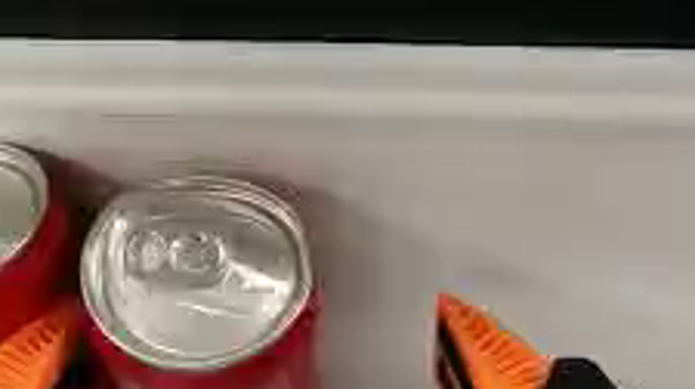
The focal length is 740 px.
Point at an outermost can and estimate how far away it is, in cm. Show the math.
Position in the image: (202, 297)
Edge pixels: (96, 351), (312, 344)
Span in pixels = sqrt((312 - 96)^2 + (351 - 344)^2) = 216 px
Real span: about 4.8 cm
Distance from the camera = focal length * real span / span in pixels = 740 * 4.8 / 216 = 16.4 cm
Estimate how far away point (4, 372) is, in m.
0.154
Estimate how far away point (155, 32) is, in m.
0.157
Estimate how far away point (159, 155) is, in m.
0.183
